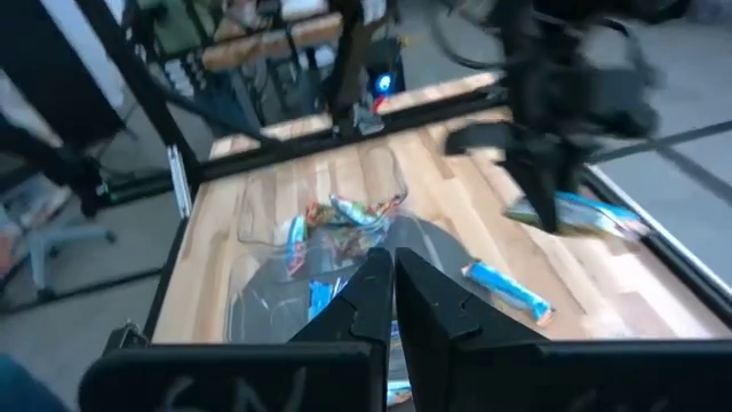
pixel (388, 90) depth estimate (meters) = 2.2
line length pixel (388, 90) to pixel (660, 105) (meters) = 1.6
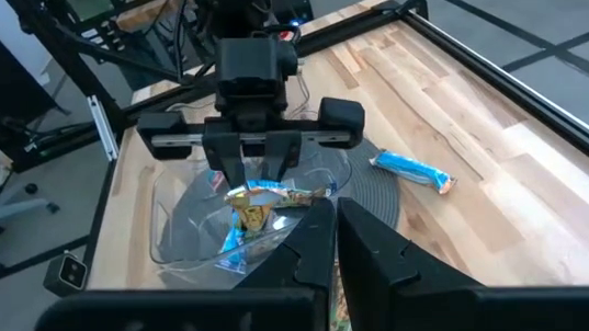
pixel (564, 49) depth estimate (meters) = 1.9
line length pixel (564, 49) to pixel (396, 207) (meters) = 2.0
